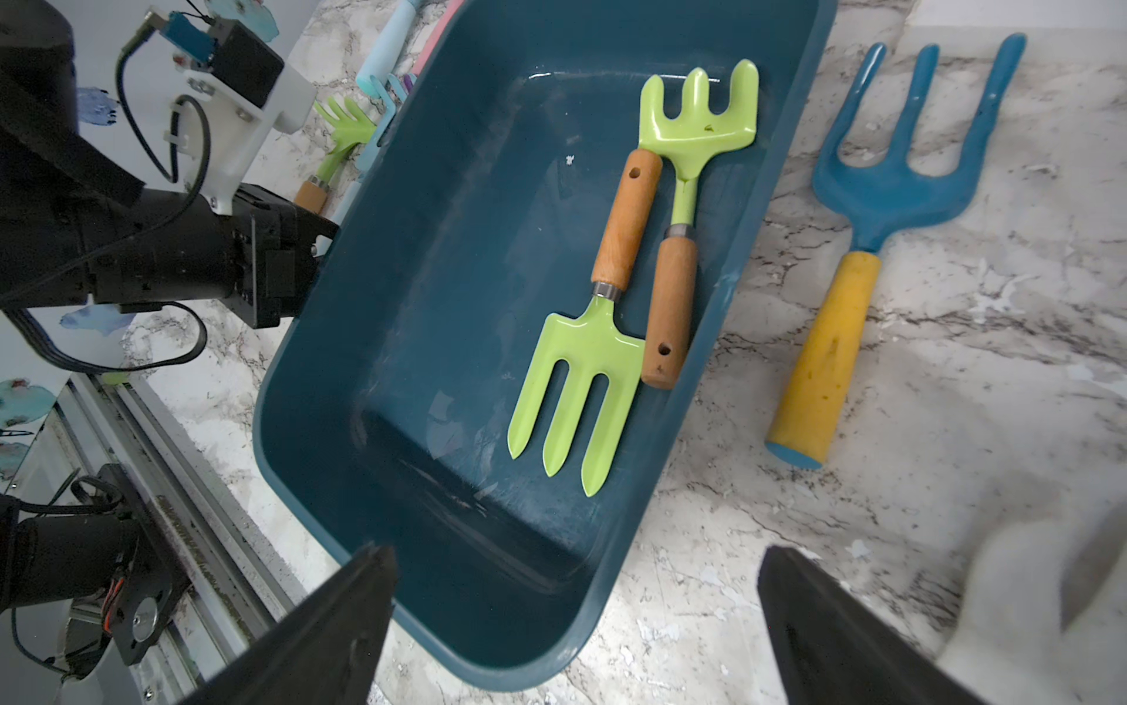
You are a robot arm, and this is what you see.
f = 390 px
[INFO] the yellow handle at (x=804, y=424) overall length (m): 0.10
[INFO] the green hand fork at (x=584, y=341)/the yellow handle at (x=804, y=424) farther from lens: green hand fork
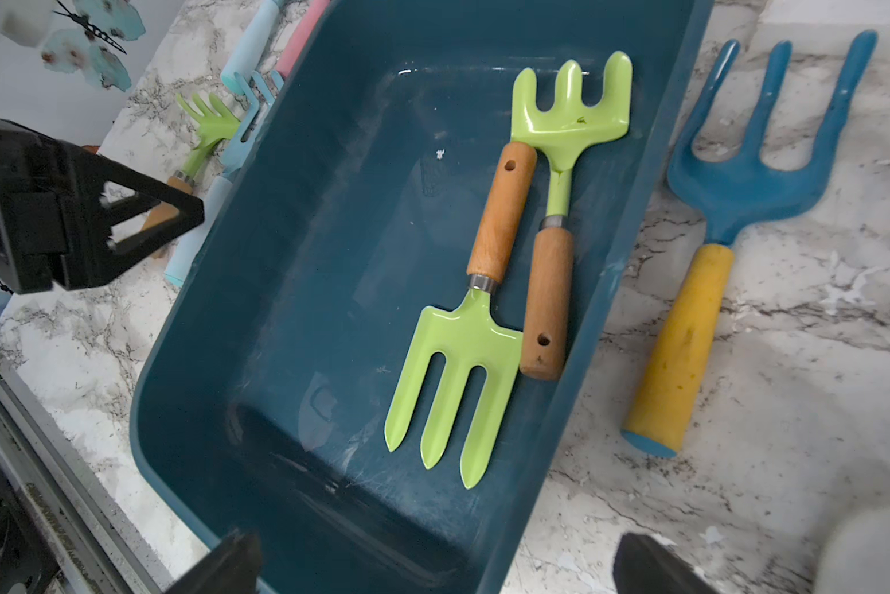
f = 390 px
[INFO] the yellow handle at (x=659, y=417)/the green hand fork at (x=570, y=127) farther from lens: green hand fork
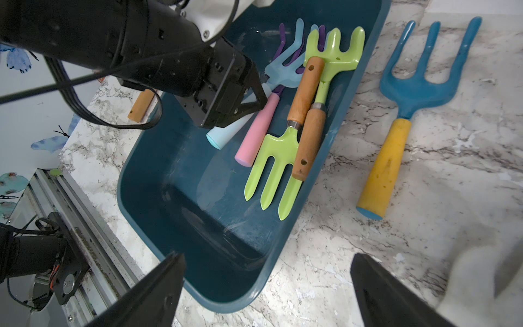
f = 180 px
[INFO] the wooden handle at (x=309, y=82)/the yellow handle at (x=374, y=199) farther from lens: wooden handle
